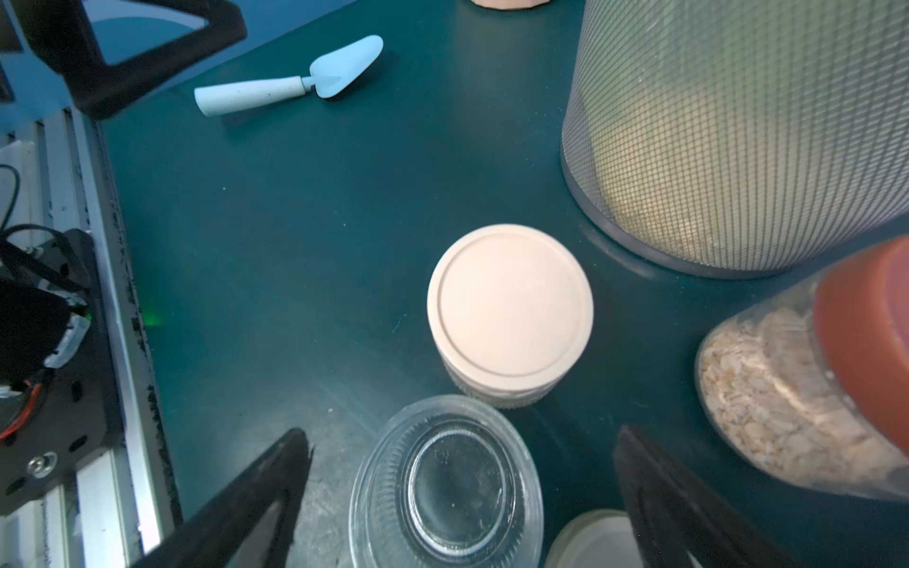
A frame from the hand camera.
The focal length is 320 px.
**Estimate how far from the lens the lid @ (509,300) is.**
15.9 cm

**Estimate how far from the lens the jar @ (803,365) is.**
14.1 cm

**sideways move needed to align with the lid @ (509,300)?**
Right: 2.6 cm

